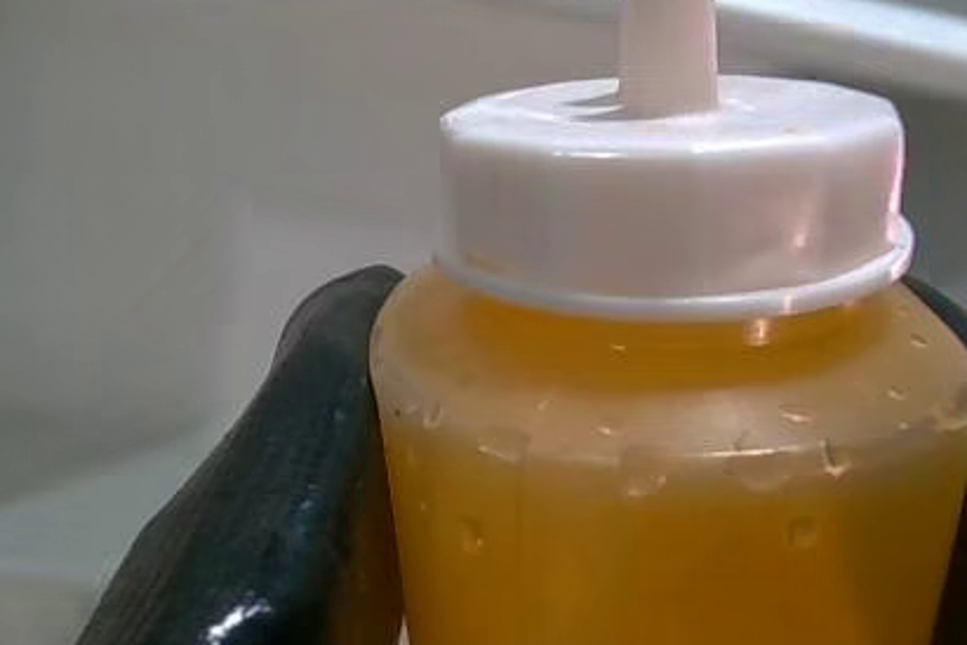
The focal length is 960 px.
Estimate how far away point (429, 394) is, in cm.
6.4
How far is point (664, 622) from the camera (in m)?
0.061
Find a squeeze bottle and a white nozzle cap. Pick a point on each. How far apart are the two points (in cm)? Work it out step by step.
Squeeze bottle: at (681, 417), depth ≈ 5.8 cm
White nozzle cap: at (671, 191), depth ≈ 5.7 cm
Gap across the image ≈ 1.4 cm
Depth gap = 5.8 − 5.7 = 0.1 cm
Straight-line distance = √(gap across the image² + depth gap²) = √(1.4² + 0.1²) = 1.4 cm
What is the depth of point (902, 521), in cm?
6.2
